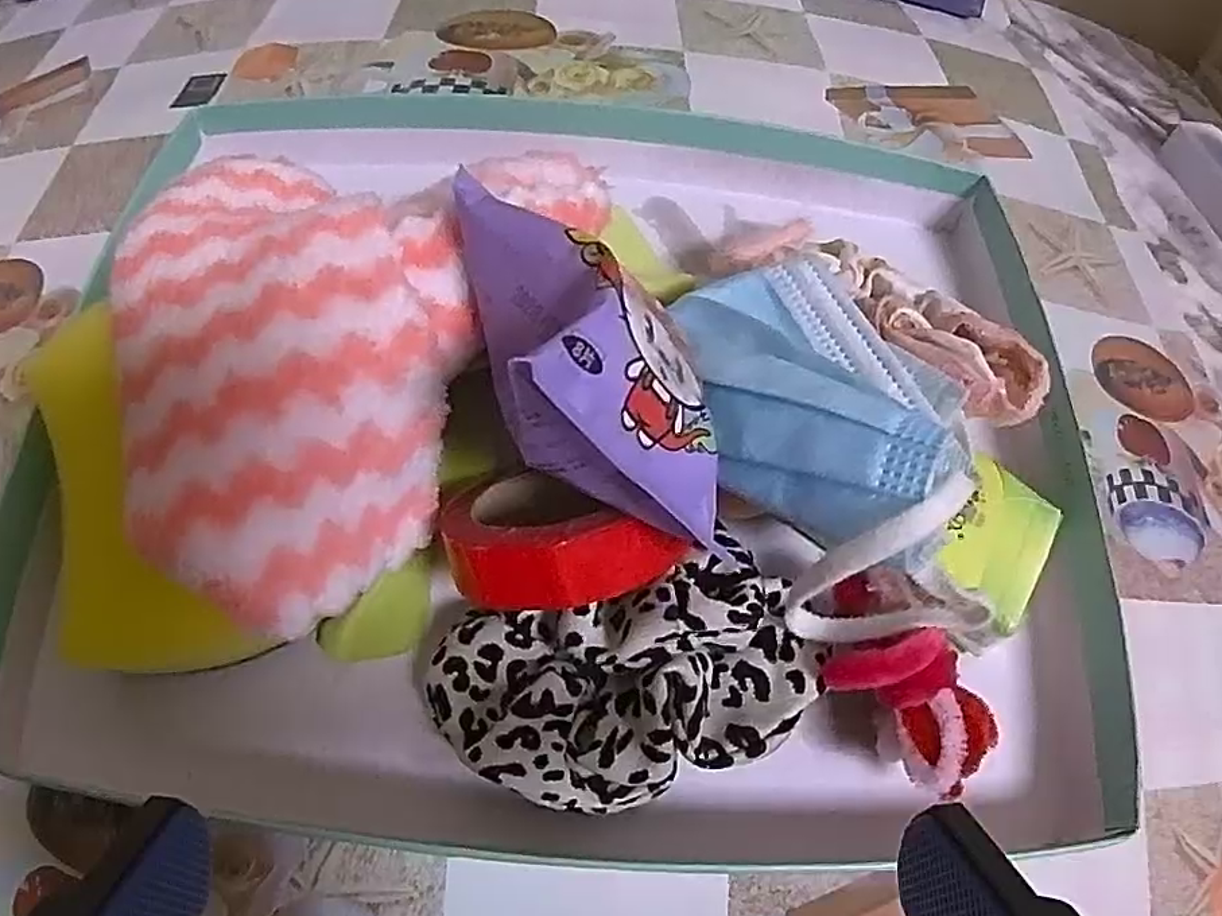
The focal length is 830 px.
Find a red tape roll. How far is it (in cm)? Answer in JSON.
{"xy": [561, 550], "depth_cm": 16.4}
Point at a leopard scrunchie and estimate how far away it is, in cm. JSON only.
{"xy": [615, 691], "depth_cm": 17.6}
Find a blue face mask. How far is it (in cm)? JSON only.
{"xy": [817, 395], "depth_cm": 16.4}
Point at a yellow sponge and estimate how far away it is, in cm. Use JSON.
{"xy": [103, 583], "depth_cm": 16.9}
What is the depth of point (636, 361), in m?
0.143
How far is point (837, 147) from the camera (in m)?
0.251
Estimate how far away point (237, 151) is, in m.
0.259
